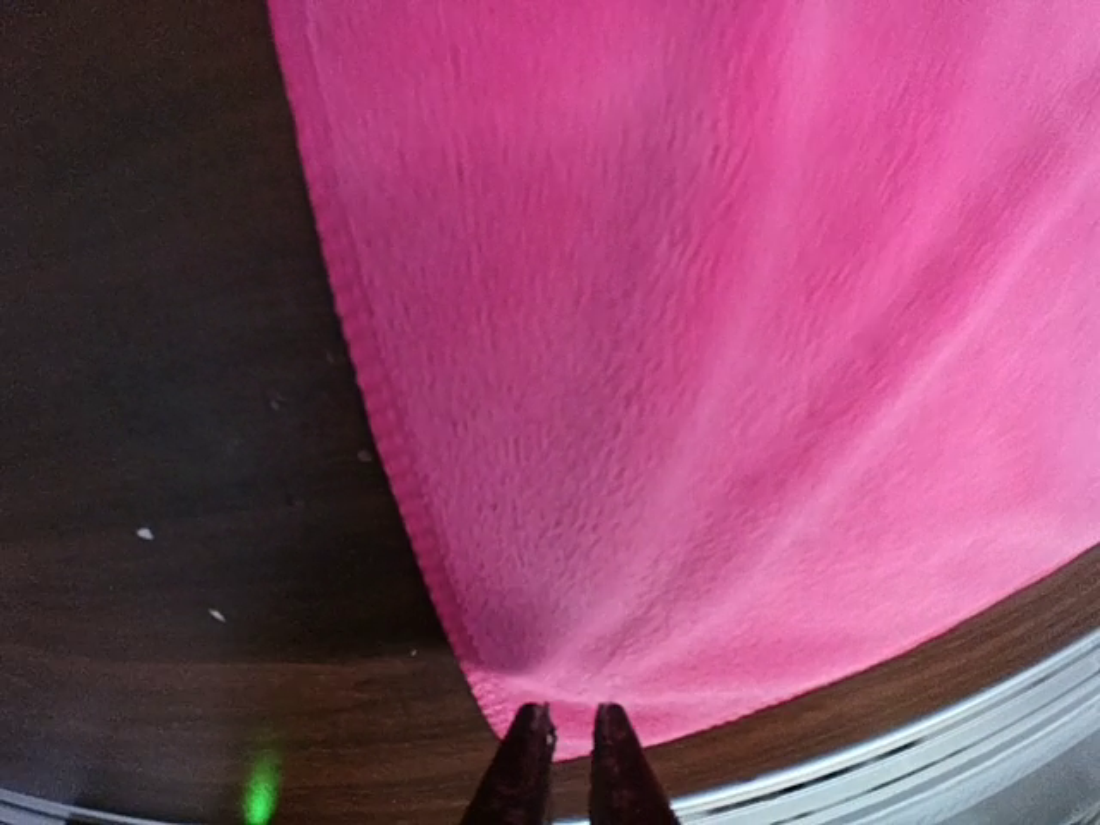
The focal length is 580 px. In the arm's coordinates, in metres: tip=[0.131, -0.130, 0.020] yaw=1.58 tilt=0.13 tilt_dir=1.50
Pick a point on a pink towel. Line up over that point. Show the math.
Pink towel: pixel (715, 287)
Going straight down, the gripper lands at: (559, 658)
Error right in the picture ~ 0.023 m
Error up in the picture ~ 0.072 m
Picture right, in the arm's axes = (cos(yaw), sin(yaw)) = (cos(1.58), sin(1.58)) = (-0.009, 1.000)
Picture up, in the arm's axes = (-sin(yaw), cos(yaw)) = (-1.000, -0.009)
Move = error right * picture right + error up * picture up = 0.023 * (-0.009, 1.000) + 0.072 * (-1.000, -0.009) = (-0.072, 0.022) m
Goal = tip + move = (0.131, -0.130) + (-0.072, 0.022) = (0.059, -0.108) m
Distance to move = sqrt((-0.072)**2 + 0.022**2) = 0.075 m
Already lined up (within 0.02 m)? 0.075 >= 0.02, so no
